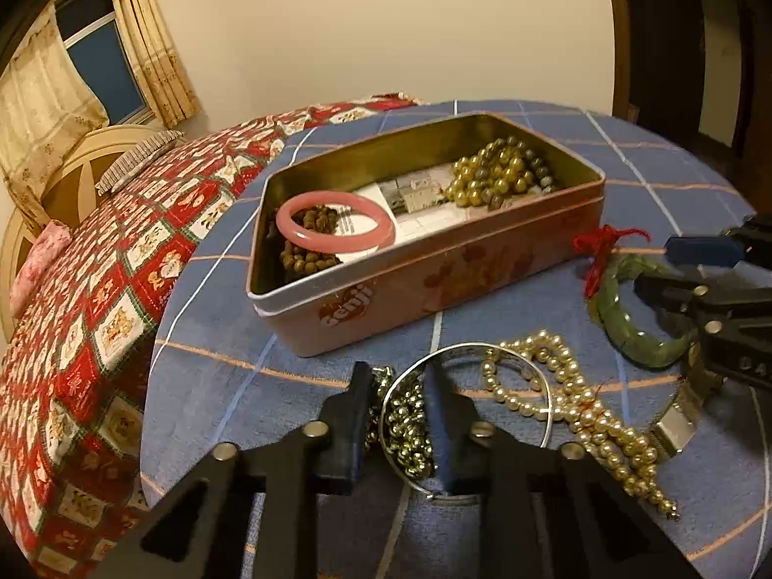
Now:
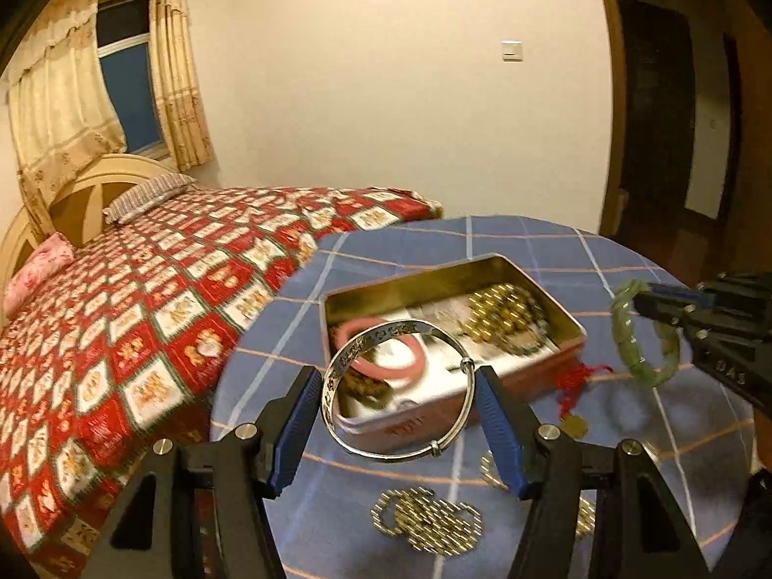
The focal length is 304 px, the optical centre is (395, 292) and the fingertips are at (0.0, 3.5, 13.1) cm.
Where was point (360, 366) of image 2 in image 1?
[301, 240]
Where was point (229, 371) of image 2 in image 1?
[178, 283]
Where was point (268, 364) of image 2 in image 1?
[215, 265]
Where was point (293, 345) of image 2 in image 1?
[245, 241]
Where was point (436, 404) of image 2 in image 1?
[382, 262]
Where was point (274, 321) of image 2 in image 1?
[231, 223]
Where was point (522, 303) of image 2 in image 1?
[518, 158]
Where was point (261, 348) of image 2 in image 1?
[213, 252]
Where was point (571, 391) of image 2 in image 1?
[594, 264]
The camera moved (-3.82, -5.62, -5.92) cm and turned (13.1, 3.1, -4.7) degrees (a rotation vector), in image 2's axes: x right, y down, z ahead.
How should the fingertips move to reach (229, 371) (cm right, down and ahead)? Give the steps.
Match in image 1: (178, 283)
Lens distortion: too large to triangulate
Depth by eye ≈ 26.8 cm
Right of the camera ≈ -16.9 cm
Down from the camera ≈ 8.1 cm
Offset = (right, down, depth) - fingertips = (-16.9, 8.1, 26.8) - (0.0, 3.5, 13.1) = (-16.9, 4.6, 13.7) cm
Between the fingers? no
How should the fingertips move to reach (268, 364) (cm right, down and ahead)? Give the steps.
Match in image 1: (215, 265)
Lens distortion: too large to triangulate
Depth by eye ≈ 27.6 cm
Right of the camera ≈ -12.6 cm
Down from the camera ≈ 7.1 cm
Offset = (right, down, depth) - fingertips = (-12.6, 7.1, 27.6) - (0.0, 3.5, 13.1) = (-12.6, 3.6, 14.5) cm
Between the fingers? no
